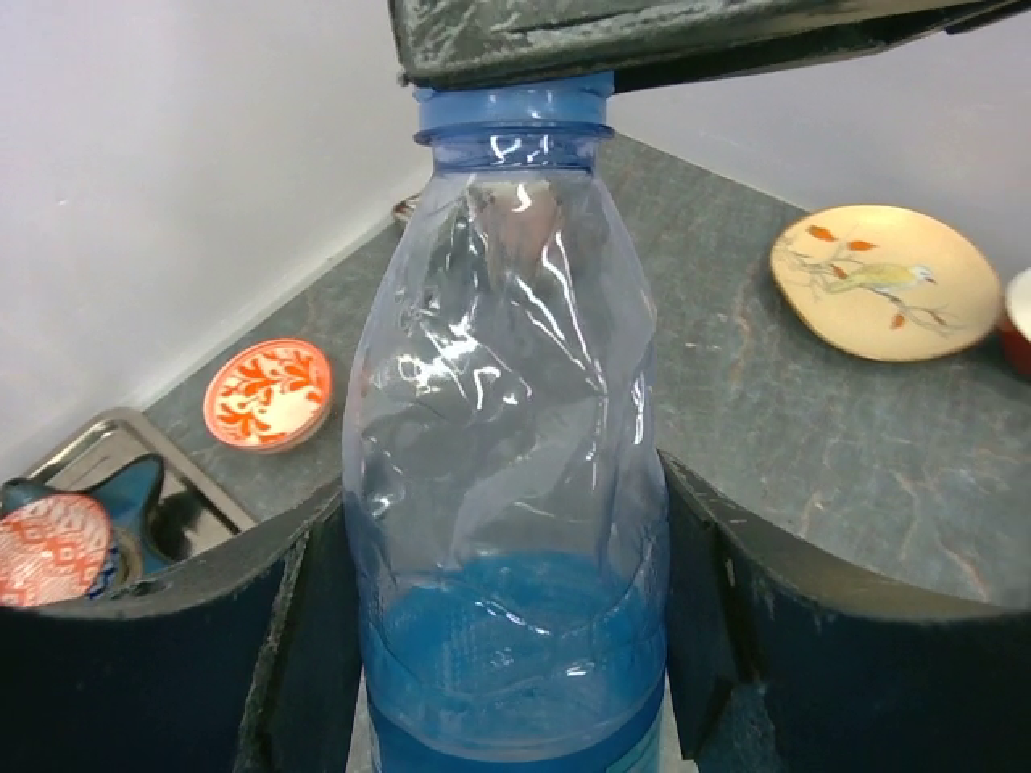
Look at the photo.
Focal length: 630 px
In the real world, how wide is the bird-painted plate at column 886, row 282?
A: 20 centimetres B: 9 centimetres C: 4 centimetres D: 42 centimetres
A
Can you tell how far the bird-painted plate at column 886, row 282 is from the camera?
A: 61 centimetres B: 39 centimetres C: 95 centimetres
A
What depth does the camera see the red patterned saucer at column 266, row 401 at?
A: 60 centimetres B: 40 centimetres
A
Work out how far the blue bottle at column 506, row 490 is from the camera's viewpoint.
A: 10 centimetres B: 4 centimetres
A
